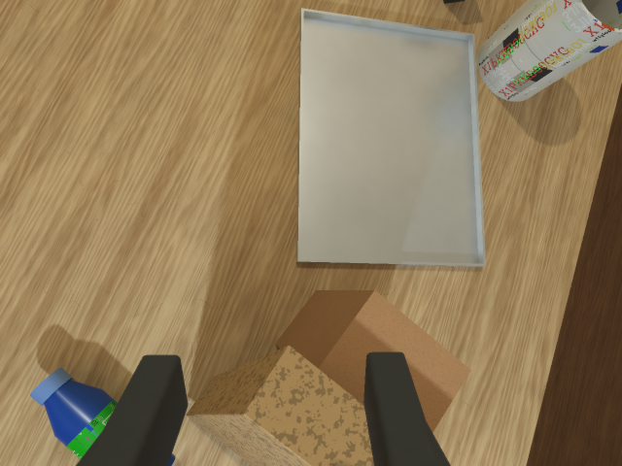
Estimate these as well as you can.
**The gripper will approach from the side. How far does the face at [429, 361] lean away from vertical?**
approx. 90 degrees

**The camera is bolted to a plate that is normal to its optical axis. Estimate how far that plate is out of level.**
approx. 14 degrees

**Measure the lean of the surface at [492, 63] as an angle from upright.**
approx. 0 degrees

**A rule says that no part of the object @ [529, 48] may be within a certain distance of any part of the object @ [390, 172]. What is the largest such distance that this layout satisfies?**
approx. 0.011 m

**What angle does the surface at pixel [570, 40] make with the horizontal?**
approx. 90 degrees

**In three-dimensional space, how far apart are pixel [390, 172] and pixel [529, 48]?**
approx. 0.196 m

